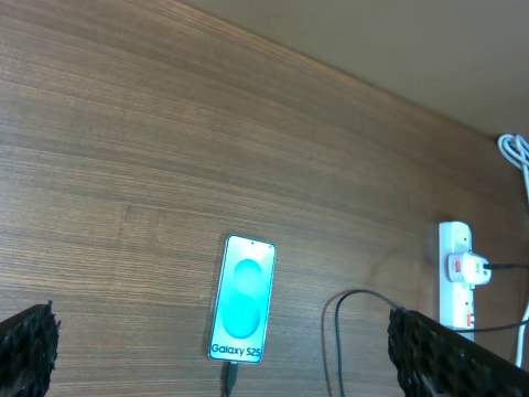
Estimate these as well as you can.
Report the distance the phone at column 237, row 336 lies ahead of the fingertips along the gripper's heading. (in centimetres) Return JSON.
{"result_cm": 23.8}
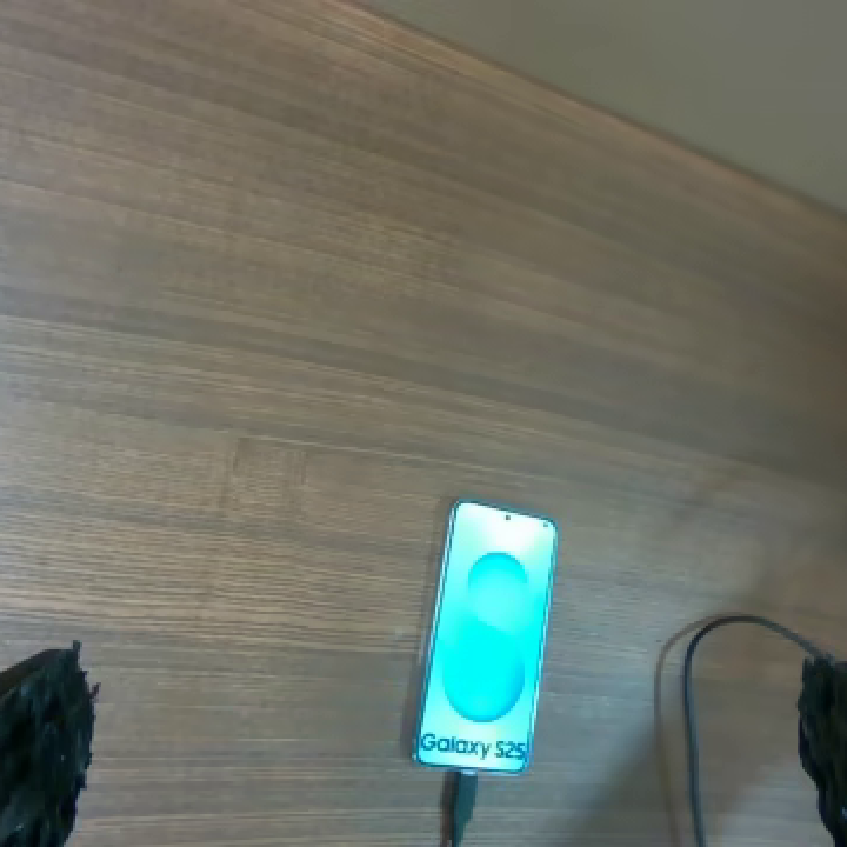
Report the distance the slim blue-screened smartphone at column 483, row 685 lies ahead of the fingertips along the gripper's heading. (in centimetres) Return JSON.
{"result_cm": 24.9}
